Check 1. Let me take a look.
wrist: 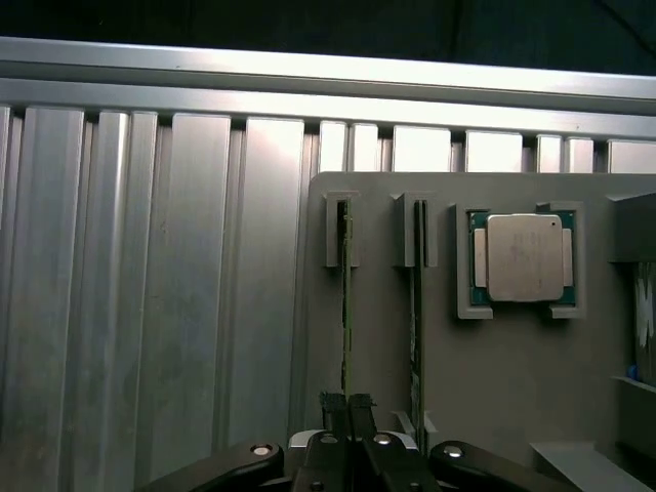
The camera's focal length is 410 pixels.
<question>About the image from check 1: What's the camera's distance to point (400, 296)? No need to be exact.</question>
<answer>Roughly 21 centimeters from the viewpoint.</answer>
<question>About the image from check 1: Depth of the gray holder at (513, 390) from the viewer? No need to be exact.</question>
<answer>21 centimeters or so.</answer>
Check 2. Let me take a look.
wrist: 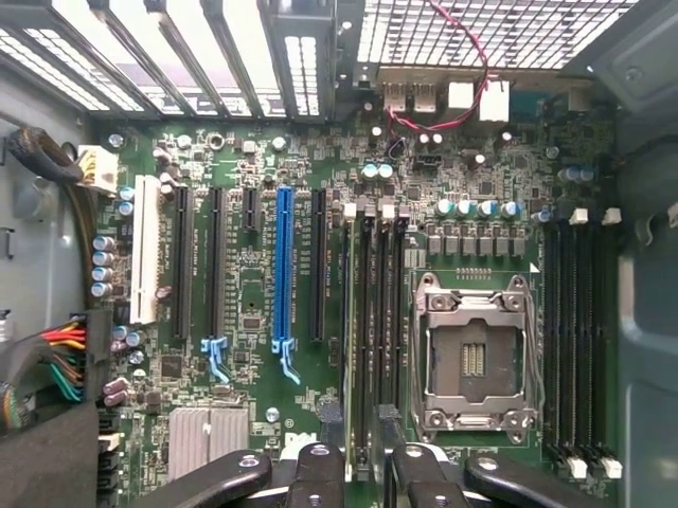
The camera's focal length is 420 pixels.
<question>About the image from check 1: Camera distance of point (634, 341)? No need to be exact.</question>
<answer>I'd estimate 21 centimeters.</answer>
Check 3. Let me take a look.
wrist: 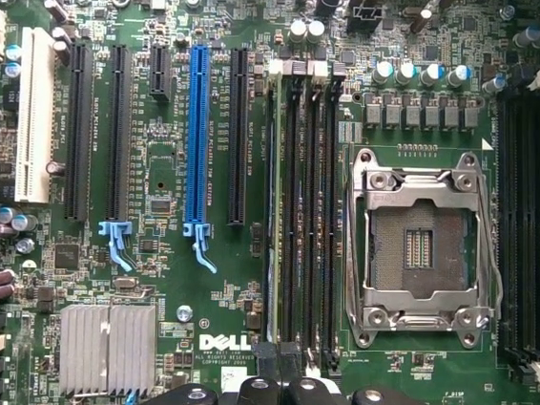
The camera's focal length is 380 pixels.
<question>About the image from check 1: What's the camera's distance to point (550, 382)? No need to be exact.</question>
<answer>Looks like 21 centimeters.</answer>
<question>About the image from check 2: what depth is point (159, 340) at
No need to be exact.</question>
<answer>That's 25 centimeters.</answer>
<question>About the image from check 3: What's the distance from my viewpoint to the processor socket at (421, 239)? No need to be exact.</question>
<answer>Depth: 20 centimeters.</answer>
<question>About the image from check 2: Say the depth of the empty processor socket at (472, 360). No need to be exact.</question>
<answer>Around 26 centimeters.</answer>
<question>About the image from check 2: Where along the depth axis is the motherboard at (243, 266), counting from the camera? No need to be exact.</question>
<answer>It's roughly 26 centimeters from the lens.</answer>
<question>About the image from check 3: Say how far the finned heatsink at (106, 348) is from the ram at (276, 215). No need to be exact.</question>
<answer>I'd say 11 centimeters.</answer>
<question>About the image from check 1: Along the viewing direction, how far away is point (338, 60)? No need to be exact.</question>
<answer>About 22 centimeters from the camera.</answer>
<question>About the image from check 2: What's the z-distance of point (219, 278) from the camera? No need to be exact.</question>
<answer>Around 25 centimeters.</answer>
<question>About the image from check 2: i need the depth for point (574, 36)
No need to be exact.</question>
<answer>20 centimeters from the camera.</answer>
